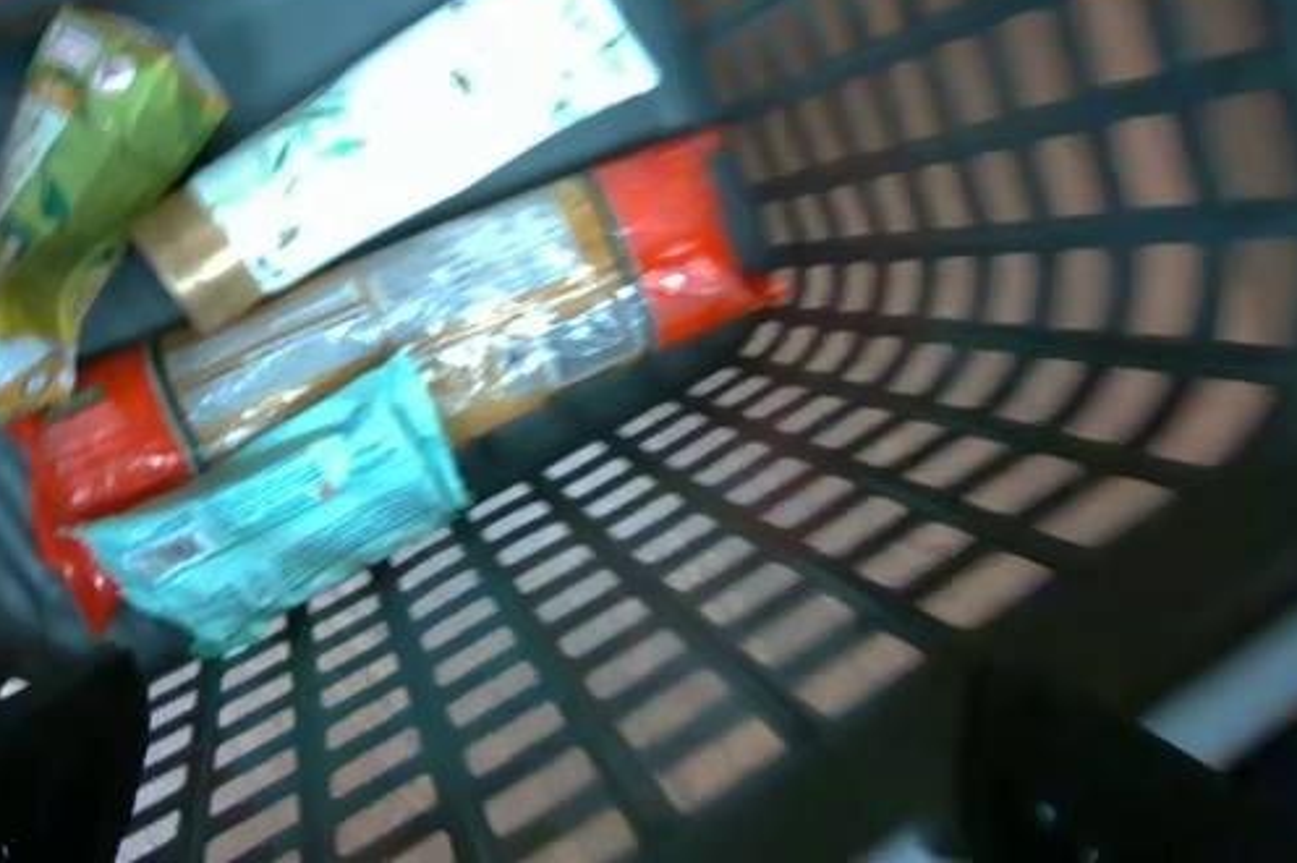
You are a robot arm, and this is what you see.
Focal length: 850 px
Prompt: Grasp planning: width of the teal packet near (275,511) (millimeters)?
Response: I'd say 61 millimeters.

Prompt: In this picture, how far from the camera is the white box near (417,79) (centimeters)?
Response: Maybe 31.5 centimeters.

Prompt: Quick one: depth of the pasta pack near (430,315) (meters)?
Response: About 0.325 meters from the camera.

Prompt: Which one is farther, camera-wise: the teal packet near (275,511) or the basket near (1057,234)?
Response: Farther: the teal packet

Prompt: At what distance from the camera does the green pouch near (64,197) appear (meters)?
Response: 0.268 meters.

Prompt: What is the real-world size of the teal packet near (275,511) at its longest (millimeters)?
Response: Roughly 128 millimeters at its longest.

